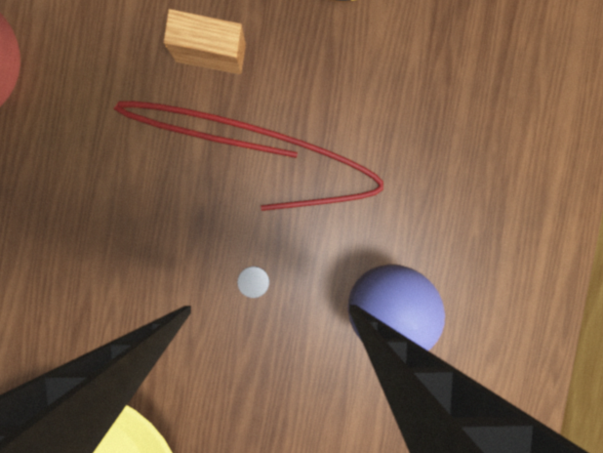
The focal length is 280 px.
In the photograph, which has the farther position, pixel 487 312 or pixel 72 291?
pixel 487 312

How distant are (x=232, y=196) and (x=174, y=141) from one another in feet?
0.184

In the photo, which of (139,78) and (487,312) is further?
(487,312)

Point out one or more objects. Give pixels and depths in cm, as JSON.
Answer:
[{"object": "coin", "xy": [253, 282], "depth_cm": 19.7}, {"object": "block", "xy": [205, 41], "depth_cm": 17.3}, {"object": "ball", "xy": [401, 302], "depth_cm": 15.1}]

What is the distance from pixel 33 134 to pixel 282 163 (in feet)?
0.561

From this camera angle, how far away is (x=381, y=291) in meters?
0.158

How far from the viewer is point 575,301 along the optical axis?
0.717ft

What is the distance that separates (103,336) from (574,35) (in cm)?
41.3

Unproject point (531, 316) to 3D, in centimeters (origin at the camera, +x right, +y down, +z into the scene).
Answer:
(17.8, 7.0, 21.6)

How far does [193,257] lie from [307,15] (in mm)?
192

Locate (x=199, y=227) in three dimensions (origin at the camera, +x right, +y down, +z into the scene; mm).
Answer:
(-73, 1, 196)

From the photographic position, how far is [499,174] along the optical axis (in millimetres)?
212

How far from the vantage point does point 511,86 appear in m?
0.211

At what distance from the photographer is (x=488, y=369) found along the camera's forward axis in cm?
21.4

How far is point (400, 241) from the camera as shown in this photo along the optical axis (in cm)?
20.7

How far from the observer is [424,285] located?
160 mm

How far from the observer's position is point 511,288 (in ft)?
0.703
